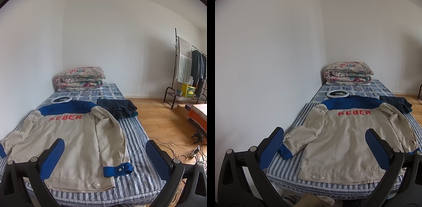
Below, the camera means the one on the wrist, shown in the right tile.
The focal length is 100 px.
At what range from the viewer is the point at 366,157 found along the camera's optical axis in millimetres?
398

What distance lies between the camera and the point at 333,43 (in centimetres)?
169.8

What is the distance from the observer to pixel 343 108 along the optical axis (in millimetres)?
840

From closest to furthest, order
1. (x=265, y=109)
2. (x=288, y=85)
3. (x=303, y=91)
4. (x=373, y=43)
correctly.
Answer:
(x=265, y=109)
(x=288, y=85)
(x=303, y=91)
(x=373, y=43)

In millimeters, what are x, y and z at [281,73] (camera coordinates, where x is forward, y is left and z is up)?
(577, 237, 191)

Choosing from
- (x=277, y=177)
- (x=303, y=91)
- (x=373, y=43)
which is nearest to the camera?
(x=277, y=177)

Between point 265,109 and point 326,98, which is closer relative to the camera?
point 265,109

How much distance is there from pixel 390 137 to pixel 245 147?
2.514 feet

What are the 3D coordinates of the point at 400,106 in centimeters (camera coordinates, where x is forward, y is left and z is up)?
(63.2, -68.9, -3.0)

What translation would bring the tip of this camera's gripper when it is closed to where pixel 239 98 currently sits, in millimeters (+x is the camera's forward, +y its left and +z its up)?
(178, 326, 50)

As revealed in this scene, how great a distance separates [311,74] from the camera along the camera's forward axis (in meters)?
1.096

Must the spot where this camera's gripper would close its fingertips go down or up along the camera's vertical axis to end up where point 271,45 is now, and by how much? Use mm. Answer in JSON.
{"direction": "up", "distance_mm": 354}

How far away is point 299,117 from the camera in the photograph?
79.9cm

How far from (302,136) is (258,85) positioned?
374 mm

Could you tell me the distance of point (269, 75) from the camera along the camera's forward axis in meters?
0.478

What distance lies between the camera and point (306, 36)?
2.861ft

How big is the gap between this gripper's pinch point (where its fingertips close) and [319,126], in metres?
0.509

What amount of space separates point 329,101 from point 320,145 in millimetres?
477

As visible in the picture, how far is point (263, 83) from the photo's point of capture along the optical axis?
444mm

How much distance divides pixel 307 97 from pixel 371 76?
1.509 metres

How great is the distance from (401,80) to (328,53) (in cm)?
176.5

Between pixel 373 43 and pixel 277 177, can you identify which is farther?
pixel 373 43

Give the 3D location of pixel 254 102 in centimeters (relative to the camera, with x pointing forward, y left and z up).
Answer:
(39.3, 29.7, 0.2)

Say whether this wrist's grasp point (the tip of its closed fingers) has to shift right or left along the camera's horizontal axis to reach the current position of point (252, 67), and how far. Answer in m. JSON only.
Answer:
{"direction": "left", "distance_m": 0.305}

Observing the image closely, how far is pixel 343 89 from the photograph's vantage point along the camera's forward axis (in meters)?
1.327

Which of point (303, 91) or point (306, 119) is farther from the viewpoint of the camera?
point (303, 91)

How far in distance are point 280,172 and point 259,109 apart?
32.9cm
